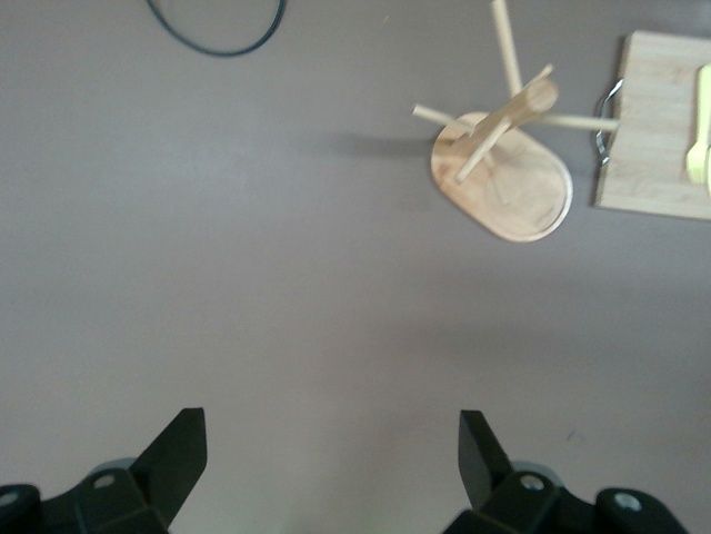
- In three-dimensional space, how far apart are pixel x=397, y=130 and pixel x=344, y=218?
1: 464 millimetres 2: 261 millimetres 3: 147 millimetres
- 3
- How far away does pixel x=397, y=130 sit from the point where this was shot?
1: 621 millimetres 2: 295 millimetres
- 1
- depth of pixel x=606, y=475
1: 1463 millimetres 2: 690 millimetres
- 2
- Depth to pixel x=96, y=165, please.
1: 885 millimetres 2: 445 millimetres 3: 628 millimetres 4: 316 millimetres
- 3
- Estimate the distance from the camera to pixel x=84, y=316.
1: 460 millimetres 2: 939 millimetres 3: 322 millimetres 4: 658 millimetres
- 4
- How far away from the viewer does pixel x=344, y=218 sit?
1: 3024 millimetres 2: 1800 millimetres 3: 1071 millimetres 4: 637 millimetres
- 4
- Checking: how far is pixel x=163, y=151 from my camera right now?
1: 625 millimetres 2: 1292 millimetres 3: 146 millimetres 4: 302 millimetres
- 1
- What's the depth to pixel x=117, y=455?
1: 1063 millimetres 2: 446 millimetres 3: 289 millimetres 4: 688 millimetres
- 4
